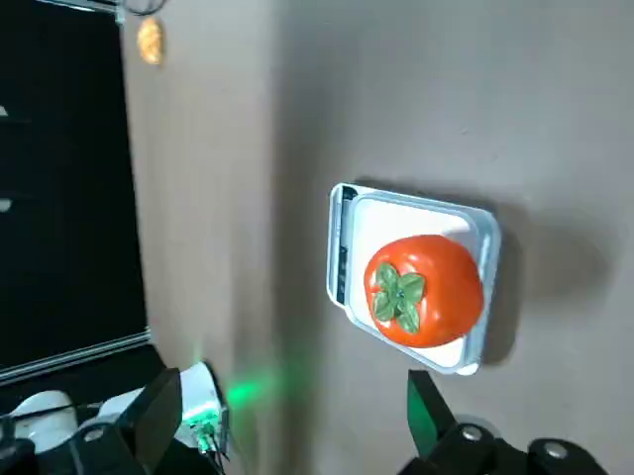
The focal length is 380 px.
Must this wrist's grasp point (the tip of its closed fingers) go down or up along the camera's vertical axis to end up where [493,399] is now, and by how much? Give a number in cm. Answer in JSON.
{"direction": "down", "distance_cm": 8.4}

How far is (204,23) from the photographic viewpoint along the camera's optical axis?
690mm

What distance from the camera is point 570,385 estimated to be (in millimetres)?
278

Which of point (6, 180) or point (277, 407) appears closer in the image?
point (277, 407)

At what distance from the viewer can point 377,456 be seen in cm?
46.6

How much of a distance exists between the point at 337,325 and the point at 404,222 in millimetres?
212

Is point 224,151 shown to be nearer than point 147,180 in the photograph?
Yes

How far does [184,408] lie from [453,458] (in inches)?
35.84

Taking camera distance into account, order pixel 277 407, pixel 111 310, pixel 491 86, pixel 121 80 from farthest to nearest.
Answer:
pixel 111 310 > pixel 121 80 > pixel 277 407 > pixel 491 86

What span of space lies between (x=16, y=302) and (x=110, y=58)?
30.48 inches

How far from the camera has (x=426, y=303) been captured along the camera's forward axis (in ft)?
0.813

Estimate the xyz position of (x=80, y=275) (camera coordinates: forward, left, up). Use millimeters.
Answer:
(1188, 742, -114)

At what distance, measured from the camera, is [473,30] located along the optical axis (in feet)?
0.979

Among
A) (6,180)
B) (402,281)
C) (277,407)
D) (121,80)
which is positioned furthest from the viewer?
(121,80)

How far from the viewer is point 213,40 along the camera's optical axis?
0.670 meters

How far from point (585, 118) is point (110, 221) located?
4.186 ft

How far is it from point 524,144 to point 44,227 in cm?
127.0

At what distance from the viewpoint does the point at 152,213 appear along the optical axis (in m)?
1.166

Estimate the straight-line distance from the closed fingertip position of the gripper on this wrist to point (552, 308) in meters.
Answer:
0.220

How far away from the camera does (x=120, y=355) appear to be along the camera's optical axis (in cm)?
132.4

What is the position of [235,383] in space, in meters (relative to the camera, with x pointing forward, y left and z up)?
(0.811, 0.176, -0.307)

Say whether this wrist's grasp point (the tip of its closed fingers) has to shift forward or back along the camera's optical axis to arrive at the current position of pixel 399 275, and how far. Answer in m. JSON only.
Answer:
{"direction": "forward", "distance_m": 0.106}

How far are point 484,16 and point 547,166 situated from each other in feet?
0.412

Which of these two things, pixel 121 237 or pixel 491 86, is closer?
pixel 491 86

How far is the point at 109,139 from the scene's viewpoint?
1.178 meters

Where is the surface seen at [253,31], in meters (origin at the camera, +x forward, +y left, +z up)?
(0.560, 0.096, 0.306)

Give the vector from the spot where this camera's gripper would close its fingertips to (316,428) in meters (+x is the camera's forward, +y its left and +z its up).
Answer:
(0.417, -0.006, -0.231)
